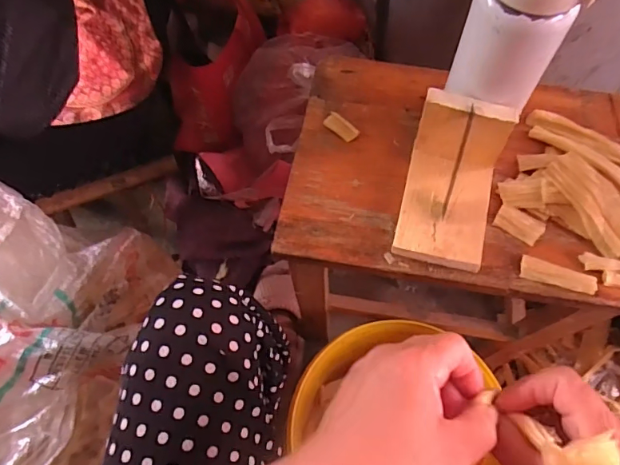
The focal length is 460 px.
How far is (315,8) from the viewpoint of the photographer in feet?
2.510

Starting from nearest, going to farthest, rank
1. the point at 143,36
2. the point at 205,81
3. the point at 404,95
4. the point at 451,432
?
the point at 451,432 → the point at 404,95 → the point at 143,36 → the point at 205,81

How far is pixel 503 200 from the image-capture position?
0.417m

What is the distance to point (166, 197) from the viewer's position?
0.924 meters

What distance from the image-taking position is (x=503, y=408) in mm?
270

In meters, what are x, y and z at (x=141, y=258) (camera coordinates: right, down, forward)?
(-0.226, 0.035, 0.640)

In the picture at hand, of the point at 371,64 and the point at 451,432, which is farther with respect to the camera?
the point at 371,64

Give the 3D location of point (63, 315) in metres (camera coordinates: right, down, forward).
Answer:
(-0.284, 0.095, 0.554)

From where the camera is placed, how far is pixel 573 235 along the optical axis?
40.4cm

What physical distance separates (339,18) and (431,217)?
49.9 centimetres

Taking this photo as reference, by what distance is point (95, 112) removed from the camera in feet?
1.793

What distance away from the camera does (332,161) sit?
45.1 centimetres

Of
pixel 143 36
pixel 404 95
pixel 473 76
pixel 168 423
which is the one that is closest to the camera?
pixel 168 423

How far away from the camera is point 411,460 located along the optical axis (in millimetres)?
220

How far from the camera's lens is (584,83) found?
1.927ft

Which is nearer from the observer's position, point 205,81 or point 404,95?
point 404,95

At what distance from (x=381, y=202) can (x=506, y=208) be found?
0.375 ft

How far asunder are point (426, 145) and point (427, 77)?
108 mm

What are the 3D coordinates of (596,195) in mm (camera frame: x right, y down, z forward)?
(252, -33, 393)

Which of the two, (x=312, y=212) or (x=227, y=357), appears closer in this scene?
(x=227, y=357)

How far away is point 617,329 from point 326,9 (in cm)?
69.2

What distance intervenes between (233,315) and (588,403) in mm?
244

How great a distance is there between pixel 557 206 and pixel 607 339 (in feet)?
1.311
